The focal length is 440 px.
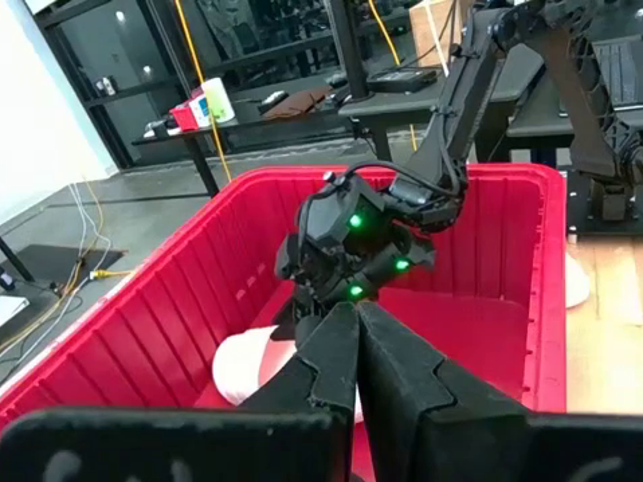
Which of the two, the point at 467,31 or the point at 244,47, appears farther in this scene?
the point at 244,47

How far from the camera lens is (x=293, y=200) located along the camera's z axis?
669mm

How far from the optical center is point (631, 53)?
3.492 feet

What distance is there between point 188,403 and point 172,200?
363.2 centimetres

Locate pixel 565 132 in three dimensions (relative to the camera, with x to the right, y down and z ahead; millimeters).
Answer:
(497, -221, 887)

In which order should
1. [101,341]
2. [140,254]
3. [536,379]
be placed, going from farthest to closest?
[140,254], [101,341], [536,379]

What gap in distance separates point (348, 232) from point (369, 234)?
25mm

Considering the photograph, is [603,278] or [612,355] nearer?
[612,355]

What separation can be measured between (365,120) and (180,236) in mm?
740

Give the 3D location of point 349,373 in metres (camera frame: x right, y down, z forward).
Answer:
(0.004, 0.021, 0.068)

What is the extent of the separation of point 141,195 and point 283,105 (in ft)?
8.400

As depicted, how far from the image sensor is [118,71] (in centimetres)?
479.0

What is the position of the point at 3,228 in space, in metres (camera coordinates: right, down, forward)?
(-3.396, -0.129, 4.553)

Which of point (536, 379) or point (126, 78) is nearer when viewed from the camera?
point (536, 379)

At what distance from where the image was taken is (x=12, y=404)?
378 millimetres

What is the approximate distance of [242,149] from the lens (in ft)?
14.343

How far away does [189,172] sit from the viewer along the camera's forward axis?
4.504 metres

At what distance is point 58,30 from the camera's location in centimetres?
480.2

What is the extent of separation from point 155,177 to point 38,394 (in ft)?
15.223

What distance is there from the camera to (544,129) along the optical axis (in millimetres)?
909

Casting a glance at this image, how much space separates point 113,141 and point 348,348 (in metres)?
5.961

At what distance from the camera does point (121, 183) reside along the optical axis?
16.096 feet

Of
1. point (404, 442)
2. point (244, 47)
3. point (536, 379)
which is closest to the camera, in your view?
point (404, 442)
